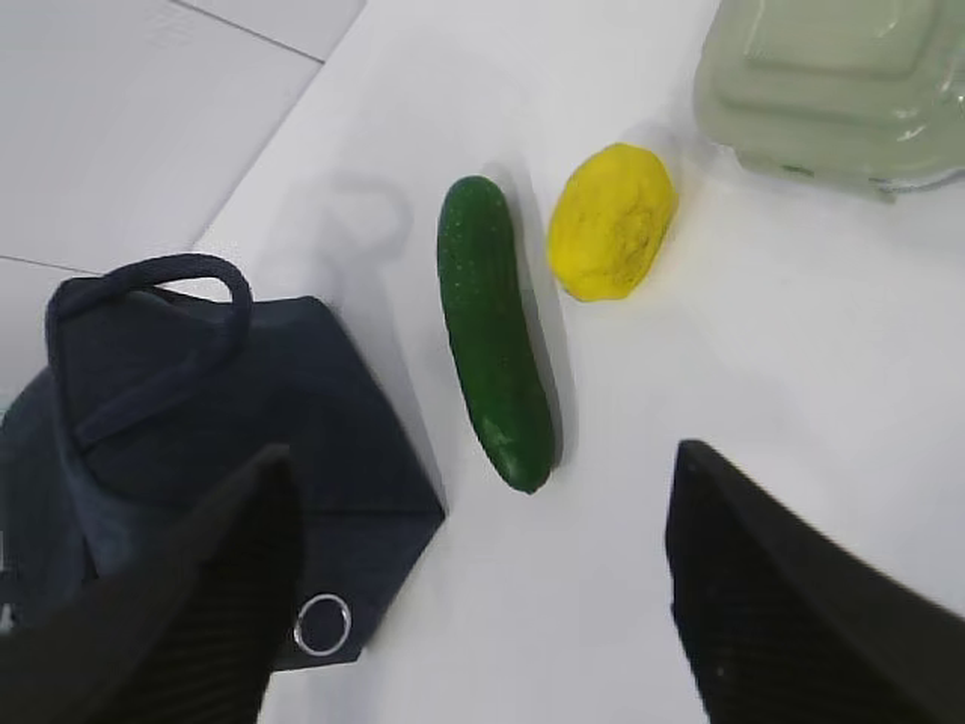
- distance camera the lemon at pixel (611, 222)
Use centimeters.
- The camera is 30.2 centimeters from the lemon at pixel (611, 222).
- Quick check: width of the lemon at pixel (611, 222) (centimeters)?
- It's about 4.8 centimeters across.
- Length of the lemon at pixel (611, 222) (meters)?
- It's 0.067 meters long.
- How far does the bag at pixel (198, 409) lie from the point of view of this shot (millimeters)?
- The bag at pixel (198, 409) sits about 357 millimeters away.
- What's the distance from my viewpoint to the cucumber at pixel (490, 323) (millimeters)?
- It's 359 millimeters away.
